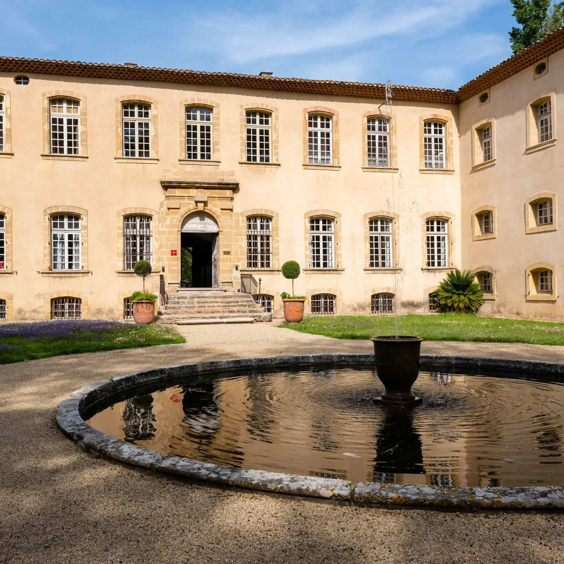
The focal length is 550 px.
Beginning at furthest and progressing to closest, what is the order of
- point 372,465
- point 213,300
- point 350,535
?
1. point 213,300
2. point 372,465
3. point 350,535

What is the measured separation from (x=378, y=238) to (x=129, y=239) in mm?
9086

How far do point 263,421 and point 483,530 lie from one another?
262cm

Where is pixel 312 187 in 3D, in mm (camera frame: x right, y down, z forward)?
(1121, -3459, 19953)

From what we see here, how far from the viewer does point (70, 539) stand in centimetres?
261

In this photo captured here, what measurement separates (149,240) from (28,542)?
16.8 meters

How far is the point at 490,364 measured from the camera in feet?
26.6

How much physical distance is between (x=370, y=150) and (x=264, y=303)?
23.2 feet

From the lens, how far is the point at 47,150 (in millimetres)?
18094

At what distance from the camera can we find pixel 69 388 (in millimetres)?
6504

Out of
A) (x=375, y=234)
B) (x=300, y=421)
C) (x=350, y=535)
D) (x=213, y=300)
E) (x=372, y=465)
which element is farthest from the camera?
(x=375, y=234)

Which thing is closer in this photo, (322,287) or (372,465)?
(372,465)

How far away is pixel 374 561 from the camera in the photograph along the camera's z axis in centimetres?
236

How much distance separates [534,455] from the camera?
157 inches

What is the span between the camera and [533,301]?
17.4 meters

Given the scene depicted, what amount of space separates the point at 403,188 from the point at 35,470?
18835mm

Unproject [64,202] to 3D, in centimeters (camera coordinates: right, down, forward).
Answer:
(-725, -266, 1817)

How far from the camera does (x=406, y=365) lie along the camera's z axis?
5621mm

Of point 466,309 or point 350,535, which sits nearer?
point 350,535

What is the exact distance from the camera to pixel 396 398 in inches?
222

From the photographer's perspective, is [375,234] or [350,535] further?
[375,234]

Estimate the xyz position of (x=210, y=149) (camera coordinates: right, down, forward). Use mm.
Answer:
(-2535, -4702, 19406)

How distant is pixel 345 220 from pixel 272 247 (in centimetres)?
294
